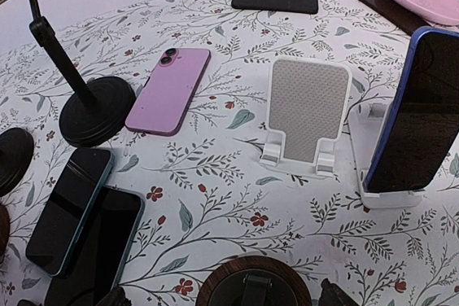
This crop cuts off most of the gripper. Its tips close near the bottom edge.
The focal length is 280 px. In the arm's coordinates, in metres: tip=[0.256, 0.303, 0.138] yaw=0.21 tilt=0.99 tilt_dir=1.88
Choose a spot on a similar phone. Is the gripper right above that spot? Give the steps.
Similar phone: pixel (424, 104)
Going straight down, the gripper lands at: (246, 304)
Gap right in the image ≈ 0.133 m
Gap up in the image ≈ 0.102 m
Image right, in the arm's axes = (cos(yaw), sin(yaw)) = (cos(0.21), sin(0.21)) = (0.978, 0.208)
Image up, in the arm's axes = (-sin(yaw), cos(yaw)) = (-0.208, 0.978)
Move = gap right * image right + gap up * image up = 0.133 * (0.978, 0.208) + 0.102 * (-0.208, 0.978) = (0.109, 0.127) m
Goal = tip + move = (0.256, 0.303) + (0.109, 0.127) = (0.365, 0.430) m
Length of the move = sqrt(0.109^2 + 0.127^2) = 0.167 m
Lined up (within 0.02 m)? 0.167 >= 0.02, so no
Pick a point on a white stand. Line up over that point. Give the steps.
White stand: pixel (383, 198)
Going straight down, the gripper lands at: (246, 304)
Gap right in the image ≈ 0.129 m
Gap up in the image ≈ 0.078 m
Image right, in the arm's axes = (cos(yaw), sin(yaw)) = (cos(0.21), sin(0.21)) = (0.978, 0.208)
Image up, in the arm's axes = (-sin(yaw), cos(yaw)) = (-0.208, 0.978)
Move = gap right * image right + gap up * image up = 0.129 * (0.978, 0.208) + 0.078 * (-0.208, 0.978) = (0.110, 0.103) m
Goal = tip + move = (0.256, 0.303) + (0.110, 0.103) = (0.366, 0.406) m
Length of the move = sqrt(0.110^2 + 0.103^2) = 0.151 m
Lined up already (within 0.02 m)? 0.151 >= 0.02, so no
